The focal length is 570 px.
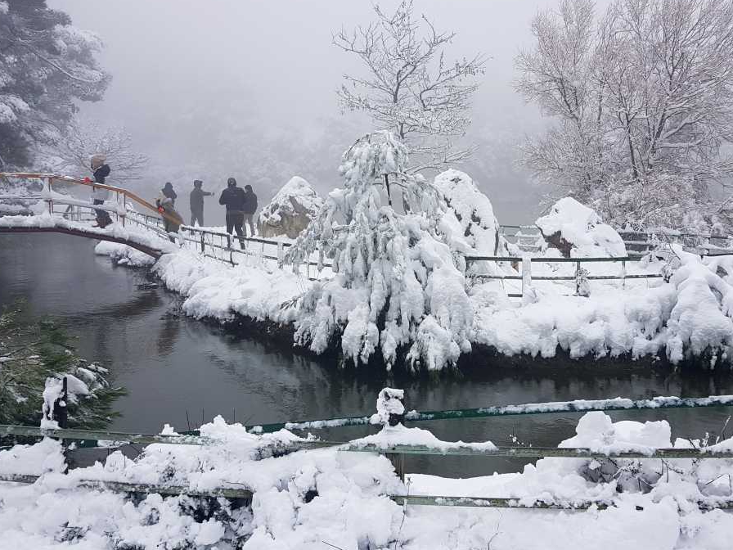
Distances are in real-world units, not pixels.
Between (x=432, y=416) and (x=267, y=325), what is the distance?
9.07 meters

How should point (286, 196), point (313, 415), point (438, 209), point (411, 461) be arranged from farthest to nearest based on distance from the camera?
point (286, 196) > point (438, 209) > point (313, 415) > point (411, 461)

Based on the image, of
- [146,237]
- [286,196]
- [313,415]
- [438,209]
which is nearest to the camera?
[313,415]

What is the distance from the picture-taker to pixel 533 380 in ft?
33.6

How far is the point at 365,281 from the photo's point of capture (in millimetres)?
10814

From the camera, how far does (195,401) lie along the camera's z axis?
939 cm

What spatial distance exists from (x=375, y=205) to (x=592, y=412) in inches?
280

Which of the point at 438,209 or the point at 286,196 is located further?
the point at 286,196

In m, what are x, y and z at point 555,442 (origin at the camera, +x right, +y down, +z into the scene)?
(2.48, 2.20, 7.53)

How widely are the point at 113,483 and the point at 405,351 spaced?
6.98 m

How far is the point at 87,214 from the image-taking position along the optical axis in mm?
19837

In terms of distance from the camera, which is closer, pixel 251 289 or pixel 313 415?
pixel 313 415

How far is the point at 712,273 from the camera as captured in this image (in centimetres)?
1013

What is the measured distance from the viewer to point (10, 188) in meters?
27.7

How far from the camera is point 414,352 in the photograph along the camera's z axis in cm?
1020

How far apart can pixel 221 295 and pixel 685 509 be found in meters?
11.8

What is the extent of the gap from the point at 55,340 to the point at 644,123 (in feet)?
73.7

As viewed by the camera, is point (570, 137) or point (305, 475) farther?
point (570, 137)

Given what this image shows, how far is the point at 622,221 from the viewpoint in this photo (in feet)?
71.7

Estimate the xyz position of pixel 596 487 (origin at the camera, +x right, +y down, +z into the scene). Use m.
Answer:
(1.48, 1.36, 3.66)

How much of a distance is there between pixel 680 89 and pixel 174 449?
22303 millimetres

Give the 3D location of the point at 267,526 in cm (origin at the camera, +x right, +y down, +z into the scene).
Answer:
(-63, 158, 363)

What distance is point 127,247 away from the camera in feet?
71.5
